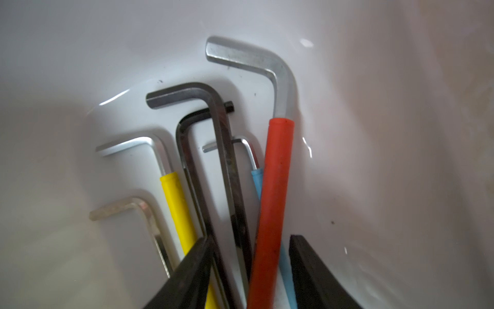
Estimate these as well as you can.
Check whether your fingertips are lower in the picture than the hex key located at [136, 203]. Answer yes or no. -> yes
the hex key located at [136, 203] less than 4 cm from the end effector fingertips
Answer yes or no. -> no
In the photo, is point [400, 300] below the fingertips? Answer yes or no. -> yes
